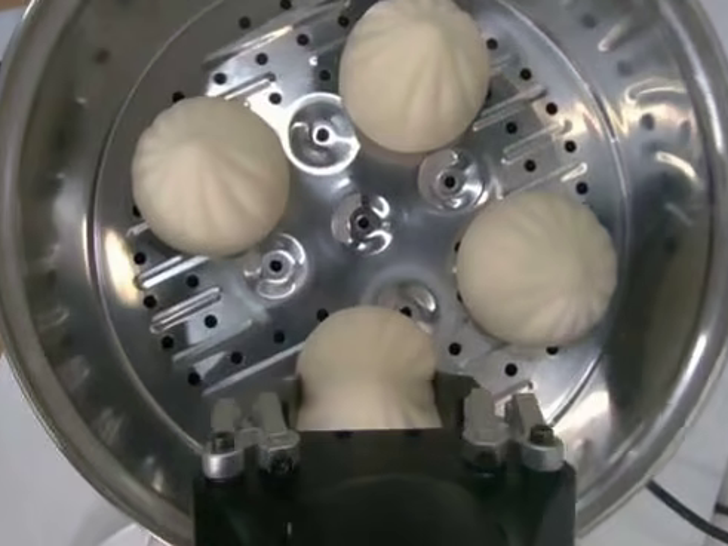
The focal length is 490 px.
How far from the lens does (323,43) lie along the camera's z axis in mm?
259

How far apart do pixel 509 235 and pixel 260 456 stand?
0.14 meters

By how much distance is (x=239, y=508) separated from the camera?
12.8cm

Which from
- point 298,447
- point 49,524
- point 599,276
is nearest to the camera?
point 298,447

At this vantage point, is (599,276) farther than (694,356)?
Yes

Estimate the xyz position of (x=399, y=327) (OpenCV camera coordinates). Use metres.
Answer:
(0.017, 0.026, 0.236)

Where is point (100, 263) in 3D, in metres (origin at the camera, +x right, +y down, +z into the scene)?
(-0.132, -0.005, 0.241)

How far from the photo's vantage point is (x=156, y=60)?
9.85 inches

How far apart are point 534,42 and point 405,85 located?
3.27 inches

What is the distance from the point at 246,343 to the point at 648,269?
19.5cm

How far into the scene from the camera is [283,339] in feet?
0.82

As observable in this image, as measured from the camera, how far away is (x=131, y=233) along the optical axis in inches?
9.80

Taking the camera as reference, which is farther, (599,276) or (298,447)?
(599,276)

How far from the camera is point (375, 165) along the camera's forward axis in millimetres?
254

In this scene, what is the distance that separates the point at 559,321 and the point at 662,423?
53mm

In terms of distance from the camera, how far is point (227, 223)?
22.1 centimetres

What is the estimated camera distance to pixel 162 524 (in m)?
0.18

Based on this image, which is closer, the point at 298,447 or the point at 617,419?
the point at 298,447

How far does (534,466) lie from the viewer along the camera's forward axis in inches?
5.81

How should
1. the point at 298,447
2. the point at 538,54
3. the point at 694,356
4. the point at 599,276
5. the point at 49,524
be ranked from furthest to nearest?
1. the point at 49,524
2. the point at 538,54
3. the point at 599,276
4. the point at 694,356
5. the point at 298,447

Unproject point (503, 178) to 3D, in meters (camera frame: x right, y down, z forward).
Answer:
(0.071, -0.048, 0.250)

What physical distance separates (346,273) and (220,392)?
0.288 feet

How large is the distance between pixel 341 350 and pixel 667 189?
162 millimetres
